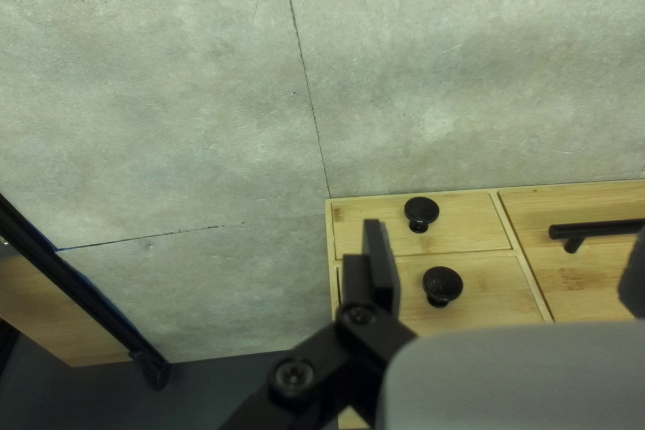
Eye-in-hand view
**Question:** The outer knob width?
1) 0.029 meters 2) 0.051 meters
**Answer:** 1

**Question:** Of the cabinet and the black bar handle, which has the smaller depth?
1) the cabinet 2) the black bar handle
**Answer:** 2

**Question:** distance from camera to the outer knob?
1) 0.385 meters 2) 0.197 meters
**Answer:** 1

